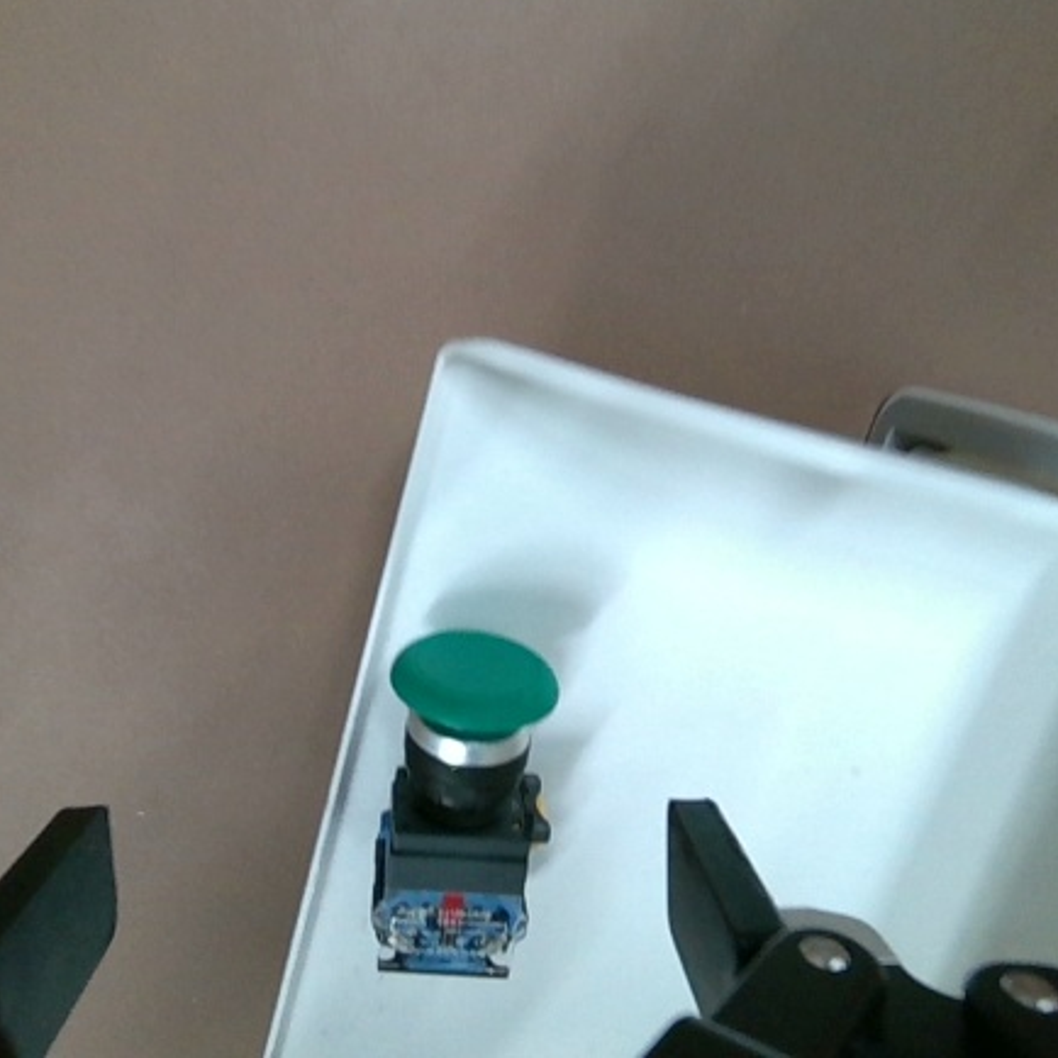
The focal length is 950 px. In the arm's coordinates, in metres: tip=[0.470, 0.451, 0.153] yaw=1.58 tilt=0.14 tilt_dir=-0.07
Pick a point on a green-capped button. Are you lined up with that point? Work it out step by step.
Green-capped button: pixel (471, 795)
Spot straight below the gripper: (401, 704)
Offset right in the image ≈ 0.015 m
Offset up in the image ≈ -0.017 m
Image right, in the arm's axes = (cos(yaw), sin(yaw)) = (cos(1.58), sin(1.58)) = (-0.009, 1.000)
Image up, in the arm's axes = (-sin(yaw), cos(yaw)) = (-1.000, -0.009)
Move = offset right × image right + offset up × image up = 0.015 × (-0.009, 1.000) + (-0.017) × (-1.000, -0.009) = (0.017, 0.015) m
New position = tip + move = (0.470, 0.451) + (0.017, 0.015) = (0.487, 0.466) m
Distance to move = √(0.017² + 0.015²) = 0.023 m
Lined up (within 0.02 m)? 0.023 ≥ 0.02, so no
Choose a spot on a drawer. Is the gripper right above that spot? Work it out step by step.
Drawer: pixel (788, 596)
Spot straight below the gripper: (401, 704)
Offset right in the image ≈ 0.094 m
Offset up in the image ≈ 0.010 m
Image right, in the arm's axes = (cos(yaw), sin(yaw)) = (cos(1.58), sin(1.58)) = (-0.009, 1.000)
Image up, in the arm's axes = (-sin(yaw), cos(yaw)) = (-1.000, -0.009)
Move = offset right × image right + offset up × image up = 0.094 × (-0.009, 1.000) + 0.010 × (-1.000, -0.009) = (-0.011, 0.094) m
New position = tip + move = (0.470, 0.451) + (-0.011, 0.094) = (0.459, 0.545) m
Distance to move = √((-0.011)² + 0.094²) = 0.095 m
Lined up (within 0.02 m)? 0.095 ≥ 0.02, so no
